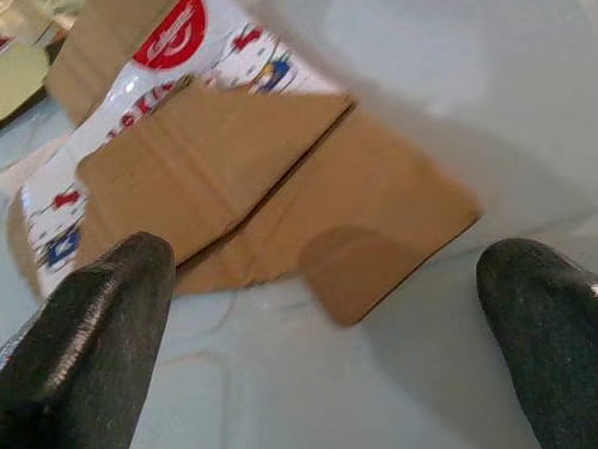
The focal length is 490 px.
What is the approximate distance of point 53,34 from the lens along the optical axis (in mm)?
215

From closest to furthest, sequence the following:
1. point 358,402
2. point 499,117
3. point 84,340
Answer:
point 84,340, point 358,402, point 499,117

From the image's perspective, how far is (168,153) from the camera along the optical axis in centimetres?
16.2

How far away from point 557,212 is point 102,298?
0.320 ft

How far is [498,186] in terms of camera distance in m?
0.12

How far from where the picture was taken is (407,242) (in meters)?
0.11

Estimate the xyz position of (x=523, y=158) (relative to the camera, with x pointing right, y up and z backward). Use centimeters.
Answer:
(5.5, 1.6, -12.1)

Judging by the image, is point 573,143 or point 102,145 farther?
point 102,145

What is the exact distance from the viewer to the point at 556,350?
0.247 ft

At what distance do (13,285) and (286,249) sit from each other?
0.11 metres

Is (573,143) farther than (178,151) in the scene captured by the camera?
No

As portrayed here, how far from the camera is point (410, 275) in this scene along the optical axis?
0.11 m

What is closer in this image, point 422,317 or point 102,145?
point 422,317

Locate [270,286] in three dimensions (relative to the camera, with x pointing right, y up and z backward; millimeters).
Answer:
(-8, -17, -129)

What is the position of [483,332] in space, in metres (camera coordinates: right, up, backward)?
(0.039, -0.023, -0.102)

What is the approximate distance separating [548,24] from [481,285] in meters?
0.09

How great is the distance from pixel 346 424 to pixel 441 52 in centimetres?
11.5

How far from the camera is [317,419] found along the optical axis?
10.5 cm

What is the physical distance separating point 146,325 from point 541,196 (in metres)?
0.09

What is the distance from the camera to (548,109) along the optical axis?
128mm

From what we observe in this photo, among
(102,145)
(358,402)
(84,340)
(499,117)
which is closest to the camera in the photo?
(84,340)

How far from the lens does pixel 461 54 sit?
0.492 feet

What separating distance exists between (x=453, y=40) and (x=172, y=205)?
103 millimetres
